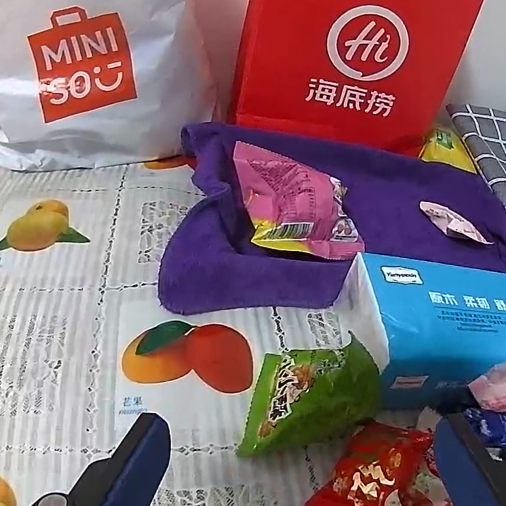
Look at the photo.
Measuring in pixels up from the bottom edge of the photo, is the pink snack pack at a lesser height than the green packet at (x=310, y=402)? No
If this photo were printed on thin paper and viewed from the back against a light, which side would the red paper bag at (x=358, y=36) be on, left or right? Left
Sharing only one half of the picture, left or right, which half would mostly leave out the white MINISO bag at (x=66, y=22)? Right
Dragging the purple towel at (x=392, y=219) to the left in the image: away from the centre or toward the centre? Toward the centre
